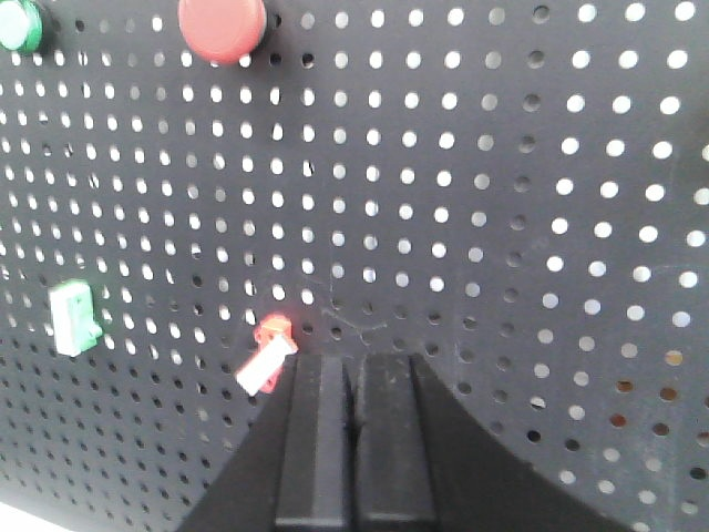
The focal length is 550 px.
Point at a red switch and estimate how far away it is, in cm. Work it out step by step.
Location: (223, 30)
Endpoints: (182, 32), (264, 32)
Apparent size = 264 - 182 = 82 px
True size ≈ 3.6 cm
Depth = focal length × true size / apparent size = 550 × 3.6 / 82 = 24.1 cm
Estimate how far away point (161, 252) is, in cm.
29.4
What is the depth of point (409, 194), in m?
0.239
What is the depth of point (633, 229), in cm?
21.3
